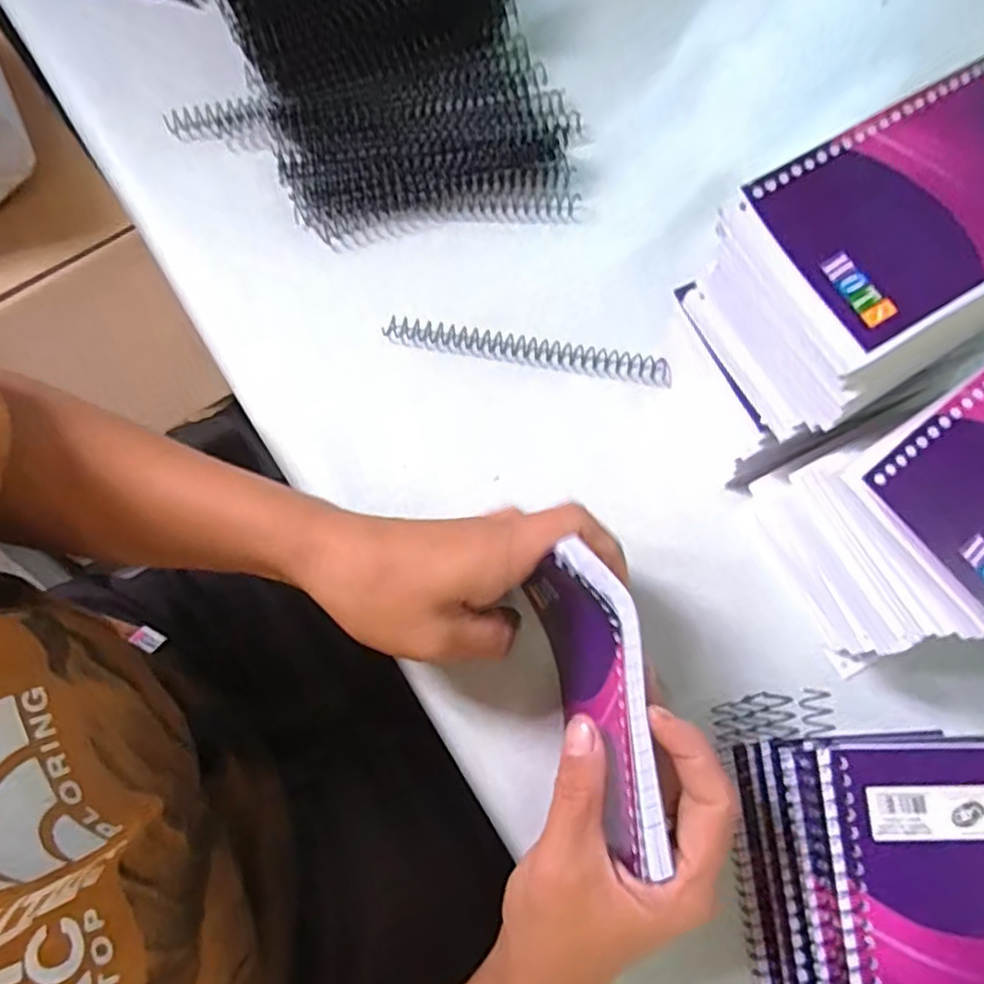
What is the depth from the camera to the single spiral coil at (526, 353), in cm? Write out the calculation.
Edge pixels: (383, 327), (671, 375)
Real size across the view ≈ 16.0 cm
Apparent size = √((671 - 383)² + (375 - 327)²) = 292 px
Focal length ≈ 650 px
Distance from the camera = focal length · real size / apparent size = 650 · 16.0 / 292 = 35.6 cm
